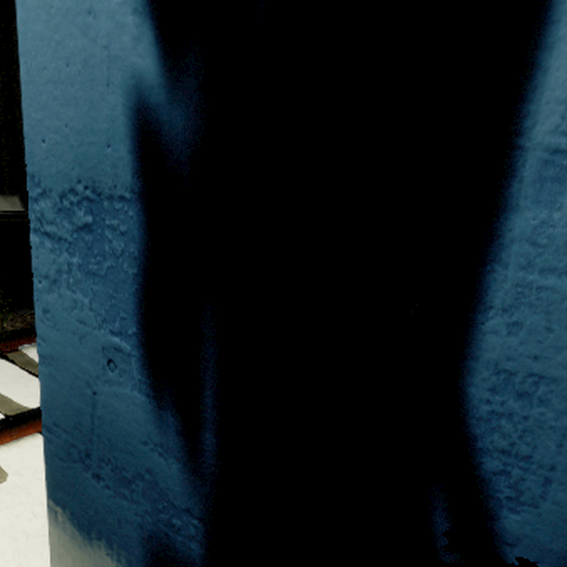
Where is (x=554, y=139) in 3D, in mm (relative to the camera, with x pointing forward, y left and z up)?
(1413, -656, 328)

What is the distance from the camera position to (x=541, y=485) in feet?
4.83

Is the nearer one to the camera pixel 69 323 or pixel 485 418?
pixel 485 418

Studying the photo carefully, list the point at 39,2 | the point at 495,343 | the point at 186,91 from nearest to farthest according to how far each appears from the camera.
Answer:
1. the point at 186,91
2. the point at 495,343
3. the point at 39,2

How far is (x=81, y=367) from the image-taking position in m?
1.77

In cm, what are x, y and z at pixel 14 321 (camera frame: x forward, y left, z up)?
(800, 410, -65)

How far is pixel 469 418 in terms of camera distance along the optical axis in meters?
1.57

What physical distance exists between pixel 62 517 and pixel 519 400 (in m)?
1.73

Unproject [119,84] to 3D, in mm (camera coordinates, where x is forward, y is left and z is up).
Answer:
(1508, 435, 502)

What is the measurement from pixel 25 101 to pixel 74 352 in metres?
0.79

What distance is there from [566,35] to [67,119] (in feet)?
4.30

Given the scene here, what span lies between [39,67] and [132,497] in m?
1.36

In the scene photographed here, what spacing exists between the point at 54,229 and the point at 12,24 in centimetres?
777

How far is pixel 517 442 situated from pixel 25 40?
1852 mm

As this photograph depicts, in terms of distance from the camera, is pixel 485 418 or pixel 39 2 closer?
pixel 485 418

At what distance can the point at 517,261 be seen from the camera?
1.47 metres

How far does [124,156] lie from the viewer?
153cm

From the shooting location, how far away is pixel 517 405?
58.8 inches

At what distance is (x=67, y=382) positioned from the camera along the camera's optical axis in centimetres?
183

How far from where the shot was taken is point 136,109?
149 cm

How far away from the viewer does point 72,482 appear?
1900mm

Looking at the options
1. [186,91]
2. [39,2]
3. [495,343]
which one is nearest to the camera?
[186,91]
